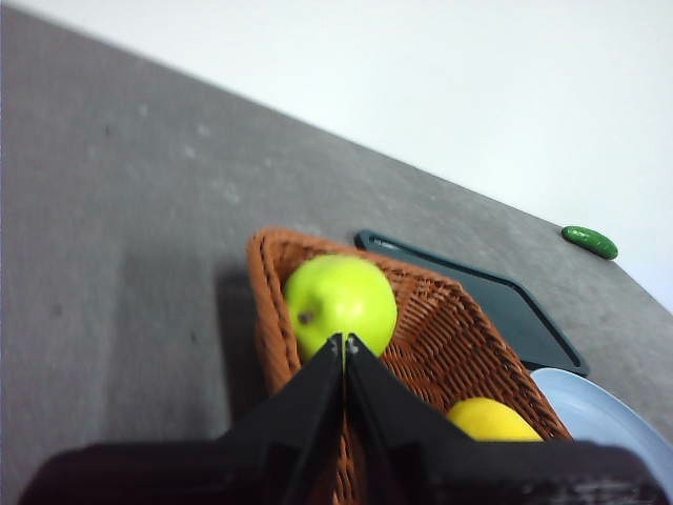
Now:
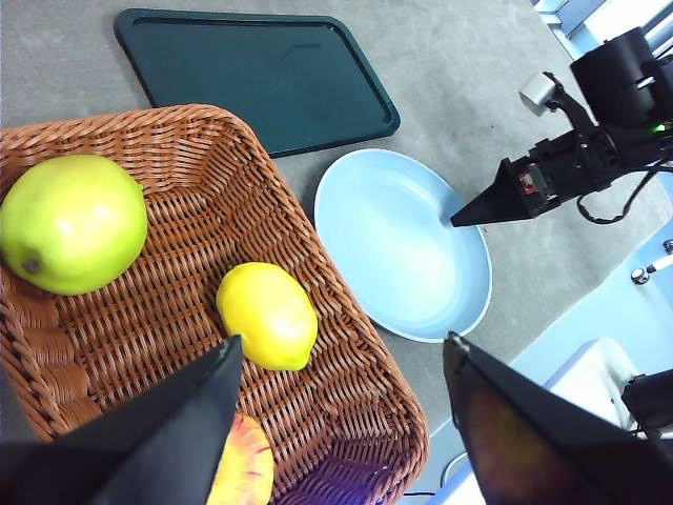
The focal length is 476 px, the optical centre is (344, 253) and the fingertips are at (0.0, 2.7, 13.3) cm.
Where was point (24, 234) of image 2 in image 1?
[316, 284]
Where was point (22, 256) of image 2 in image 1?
[303, 306]
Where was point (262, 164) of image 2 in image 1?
[487, 326]
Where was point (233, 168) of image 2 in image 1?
[453, 332]
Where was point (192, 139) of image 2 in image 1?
[422, 297]
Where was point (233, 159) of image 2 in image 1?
[455, 322]
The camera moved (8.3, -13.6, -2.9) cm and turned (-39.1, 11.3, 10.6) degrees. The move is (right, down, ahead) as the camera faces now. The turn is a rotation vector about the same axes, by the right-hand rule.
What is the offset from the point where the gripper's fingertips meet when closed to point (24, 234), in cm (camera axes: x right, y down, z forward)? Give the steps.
Same point in image 1: (316, 284)
Lens distortion: small
Without the rotation = (316, 284) rotated by (39.1, -11.3, -10.6) degrees = (170, -72)
Shift in y = -72 - 234 = -306 px
Pixels from centre = -72 - 253 = -325 px
Depth = (focal length * move down - pixels from centre * move ahead) / shift = (476 * (-13.6) - (-325) * (-2.9)) / (-306) = (-6473.6 - 942.5) / (-306) = -7416.1 / (-306) = 24.2 cm
Right of the camera: about -16.1 cm
Down from the camera: about -1.0 cm
Offset = (right, down, depth) - fingertips = (-16.1, -1.0, 24.2) - (0.0, 2.7, 13.3) = (-16.1, -3.7, 10.9) cm
Would closing now pinch that exact spot? no
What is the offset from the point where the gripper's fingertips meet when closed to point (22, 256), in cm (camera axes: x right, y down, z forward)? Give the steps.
Same point in image 1: (303, 306)
Lens distortion: small
Without the rotation = (303, 306) rotated by (39.1, -11.3, -10.6) degrees = (163, -38)
Shift in y = -38 - 256 = -294 px
Pixels from centre = -38 - 253 = -291 px
Depth = (focal length * move down - pixels from centre * move ahead) / shift = (476 * (-13.6) - (-291) * (-2.9)) / (-294) = (-6473.6 - 843.9) / (-294) = -7317.5 / (-294) = 24.9 cm
Right of the camera: about -16.7 cm
Down from the camera: about 0.2 cm
Offset = (right, down, depth) - fingertips = (-16.7, 0.2, 24.9) - (0.0, 2.7, 13.3) = (-16.7, -2.5, 11.6) cm
Would closing now pinch that exact spot? no
